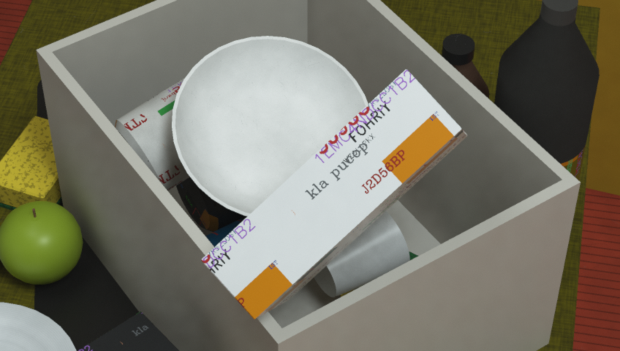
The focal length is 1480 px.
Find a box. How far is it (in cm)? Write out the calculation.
Location: (334, 196)
Opposite edges: (230, 292), (436, 102)
Size in the image = √((436 - 230)² + (292 - 102)²) = 280 px
True size ≈ 20.6 cm
Depth = focal length · true size / size in the image = 1480 · 20.6 / 280 = 108.9 cm
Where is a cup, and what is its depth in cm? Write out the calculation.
Location: (365, 258)
Opposite edges: (331, 296), (401, 232)
Size in the image = √((401 - 331)² + (296 - 232)²) = 95 px
True size ≈ 8.7 cm
Depth = focal length · true size / size in the image = 1480 · 8.7 / 95 = 135.5 cm
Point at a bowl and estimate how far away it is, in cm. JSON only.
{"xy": [259, 116], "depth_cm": 134.0}
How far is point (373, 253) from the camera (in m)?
1.352
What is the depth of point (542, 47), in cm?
126.5
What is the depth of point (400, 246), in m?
1.359
